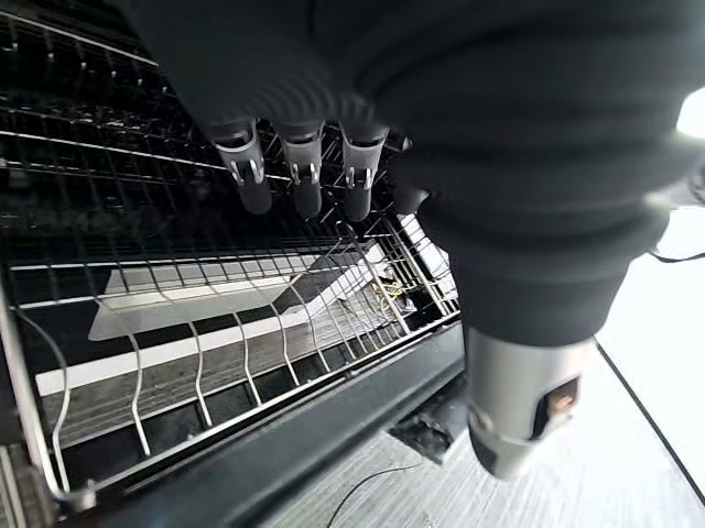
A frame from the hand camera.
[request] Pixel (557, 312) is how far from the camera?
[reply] 63 millimeters.
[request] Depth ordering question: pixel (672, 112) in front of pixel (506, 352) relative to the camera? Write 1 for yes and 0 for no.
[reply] 1
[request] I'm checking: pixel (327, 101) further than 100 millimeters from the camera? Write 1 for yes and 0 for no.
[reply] 0
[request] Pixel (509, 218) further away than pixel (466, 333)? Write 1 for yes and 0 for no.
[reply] 0
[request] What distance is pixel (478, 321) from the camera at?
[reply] 74 millimeters.
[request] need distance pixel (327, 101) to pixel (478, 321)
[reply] 57 millimeters.
